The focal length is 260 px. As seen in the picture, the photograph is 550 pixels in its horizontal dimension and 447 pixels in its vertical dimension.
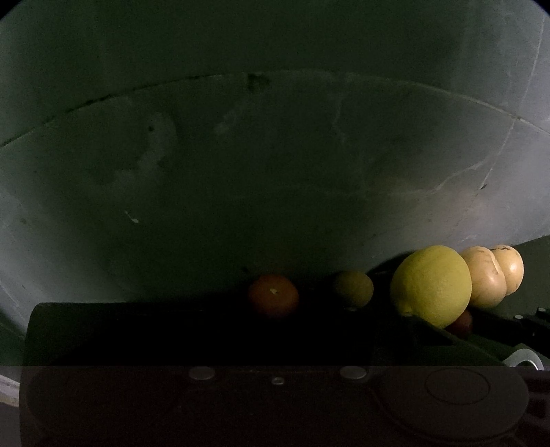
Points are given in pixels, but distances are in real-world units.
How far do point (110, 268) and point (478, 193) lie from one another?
0.223 m

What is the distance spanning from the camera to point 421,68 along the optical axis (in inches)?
2.65

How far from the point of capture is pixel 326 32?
0.189 ft

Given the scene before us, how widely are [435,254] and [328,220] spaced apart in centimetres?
6.3

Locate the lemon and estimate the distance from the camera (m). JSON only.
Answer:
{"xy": [431, 285], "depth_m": 0.112}

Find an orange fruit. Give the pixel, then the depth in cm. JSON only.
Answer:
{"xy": [273, 296], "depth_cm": 12.0}

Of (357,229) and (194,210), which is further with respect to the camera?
(357,229)

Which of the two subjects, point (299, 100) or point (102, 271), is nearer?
point (299, 100)

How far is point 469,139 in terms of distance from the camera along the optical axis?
0.304 ft

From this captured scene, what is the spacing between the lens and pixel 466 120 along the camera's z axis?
0.085m

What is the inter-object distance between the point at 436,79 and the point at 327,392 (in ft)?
0.355

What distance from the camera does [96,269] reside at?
4.81 inches

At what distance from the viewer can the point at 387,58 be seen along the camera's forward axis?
6.5 cm

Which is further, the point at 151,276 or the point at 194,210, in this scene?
the point at 151,276

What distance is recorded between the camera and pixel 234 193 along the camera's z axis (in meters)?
0.100

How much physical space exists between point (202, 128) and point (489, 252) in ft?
0.594

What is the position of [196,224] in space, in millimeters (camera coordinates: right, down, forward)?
(-37, -6, 110)

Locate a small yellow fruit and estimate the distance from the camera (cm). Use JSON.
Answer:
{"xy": [354, 289], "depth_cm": 13.0}

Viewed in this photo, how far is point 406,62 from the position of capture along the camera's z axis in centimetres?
6.5

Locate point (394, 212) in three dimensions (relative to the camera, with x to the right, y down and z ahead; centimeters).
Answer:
(5.8, -1.3, 12.4)
